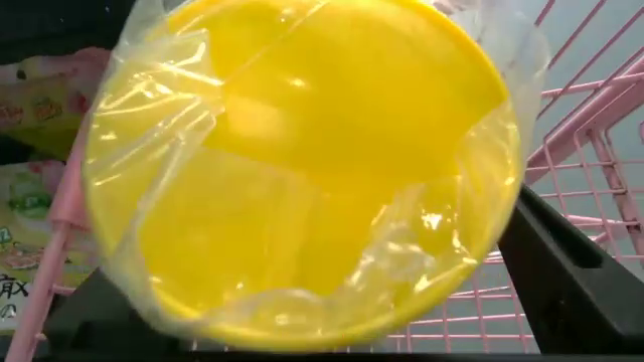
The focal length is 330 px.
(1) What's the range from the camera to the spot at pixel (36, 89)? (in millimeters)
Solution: 277 millimeters.
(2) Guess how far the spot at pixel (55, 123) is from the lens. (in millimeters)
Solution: 288 millimeters.
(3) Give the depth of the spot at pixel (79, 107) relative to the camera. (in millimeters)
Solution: 282 millimeters.
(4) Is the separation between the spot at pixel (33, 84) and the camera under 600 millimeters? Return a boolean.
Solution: True
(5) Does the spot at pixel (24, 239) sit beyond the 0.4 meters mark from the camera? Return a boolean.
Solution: False
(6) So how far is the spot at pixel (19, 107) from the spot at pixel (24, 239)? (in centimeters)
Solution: 12.5 centimeters.
